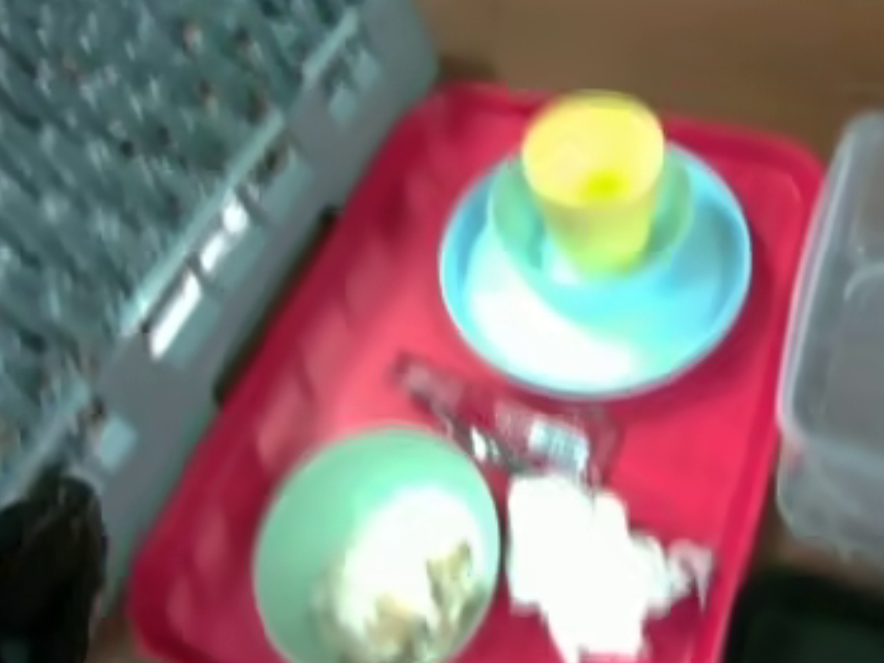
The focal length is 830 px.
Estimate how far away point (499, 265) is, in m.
0.519
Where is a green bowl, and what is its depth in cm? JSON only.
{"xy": [392, 461], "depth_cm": 42.9}
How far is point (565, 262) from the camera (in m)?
0.487
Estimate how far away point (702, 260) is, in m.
0.493
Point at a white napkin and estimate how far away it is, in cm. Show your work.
Location: (595, 575)
Edge pixels: (550, 631), (624, 510)
Size in pixels = √((624 − 550)² + (631 − 510)²) = 142 px
Real size ≈ 6.4 cm
Distance from the camera = focal length × real size / size in pixels = 830 × 6.4 / 142 = 37.4 cm
